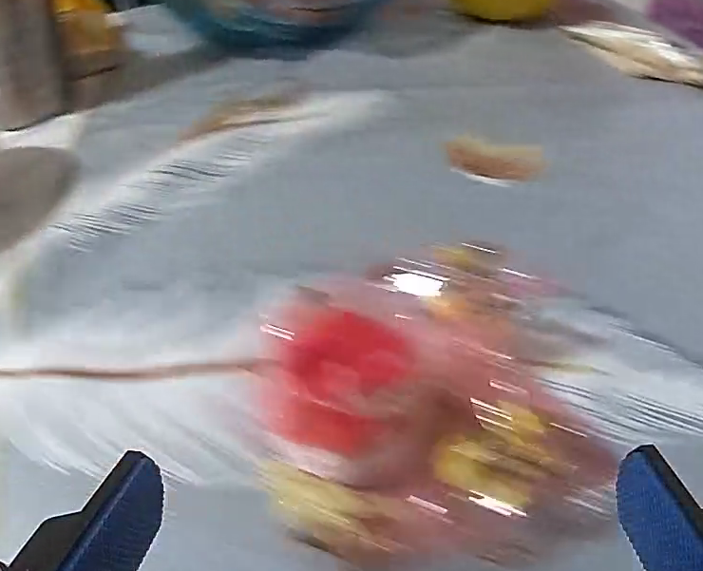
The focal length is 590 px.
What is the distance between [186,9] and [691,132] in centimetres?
37.8

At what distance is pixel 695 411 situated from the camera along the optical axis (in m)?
0.187

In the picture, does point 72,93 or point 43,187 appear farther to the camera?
point 72,93

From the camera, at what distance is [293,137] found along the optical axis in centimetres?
32.5

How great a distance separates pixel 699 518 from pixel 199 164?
0.282 m

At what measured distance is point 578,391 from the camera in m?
0.197

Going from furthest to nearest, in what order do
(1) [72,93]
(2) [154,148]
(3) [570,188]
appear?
1. (1) [72,93]
2. (2) [154,148]
3. (3) [570,188]

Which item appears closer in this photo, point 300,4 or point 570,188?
point 570,188

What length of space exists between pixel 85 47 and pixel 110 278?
10.88 inches

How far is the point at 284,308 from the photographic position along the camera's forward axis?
9.07 inches

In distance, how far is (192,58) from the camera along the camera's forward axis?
43.4 centimetres

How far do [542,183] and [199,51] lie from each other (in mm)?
306

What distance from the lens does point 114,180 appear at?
0.291 m

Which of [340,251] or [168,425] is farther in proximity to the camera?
[340,251]

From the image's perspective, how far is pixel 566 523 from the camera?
0.530 ft

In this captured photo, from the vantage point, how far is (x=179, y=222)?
271 mm

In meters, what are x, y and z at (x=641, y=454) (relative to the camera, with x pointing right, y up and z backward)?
(0.055, -0.033, -0.099)

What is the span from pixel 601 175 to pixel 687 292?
94 millimetres

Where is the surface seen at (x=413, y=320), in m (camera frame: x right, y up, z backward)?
(0.018, -0.010, -0.173)

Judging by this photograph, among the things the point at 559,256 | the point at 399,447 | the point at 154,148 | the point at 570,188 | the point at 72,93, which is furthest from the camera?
the point at 72,93

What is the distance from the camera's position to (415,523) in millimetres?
164

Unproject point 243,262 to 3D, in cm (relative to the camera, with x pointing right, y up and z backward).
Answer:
(-4.7, 1.0, -25.0)

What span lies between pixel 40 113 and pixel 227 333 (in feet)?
0.887
